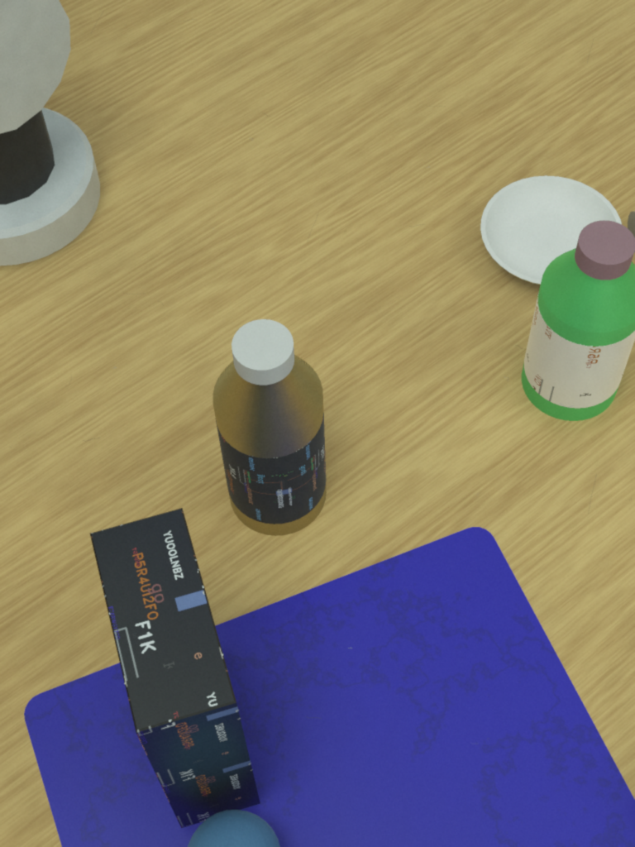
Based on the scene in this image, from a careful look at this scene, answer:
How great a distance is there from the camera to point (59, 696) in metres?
0.67

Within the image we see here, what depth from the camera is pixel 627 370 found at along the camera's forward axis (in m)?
0.78

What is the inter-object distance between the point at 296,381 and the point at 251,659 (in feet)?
0.53

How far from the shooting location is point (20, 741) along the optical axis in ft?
2.17

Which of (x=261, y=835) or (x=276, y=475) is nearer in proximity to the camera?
(x=261, y=835)

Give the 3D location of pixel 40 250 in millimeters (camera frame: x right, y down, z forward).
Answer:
(-181, -113, 820)

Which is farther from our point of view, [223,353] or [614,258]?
[223,353]

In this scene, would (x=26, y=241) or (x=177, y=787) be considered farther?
(x=26, y=241)

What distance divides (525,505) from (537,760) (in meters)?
0.15

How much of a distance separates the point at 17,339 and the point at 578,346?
351mm

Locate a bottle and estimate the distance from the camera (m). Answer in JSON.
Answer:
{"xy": [583, 325], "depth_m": 0.678}

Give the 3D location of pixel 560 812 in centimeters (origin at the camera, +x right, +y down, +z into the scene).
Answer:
(12.4, 19.8, 63.6)

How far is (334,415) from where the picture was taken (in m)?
0.76

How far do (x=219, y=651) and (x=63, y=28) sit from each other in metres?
0.40

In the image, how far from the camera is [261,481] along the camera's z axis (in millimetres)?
667

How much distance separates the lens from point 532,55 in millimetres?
919

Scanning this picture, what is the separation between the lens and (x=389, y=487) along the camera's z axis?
0.74 metres

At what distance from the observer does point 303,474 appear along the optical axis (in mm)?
670
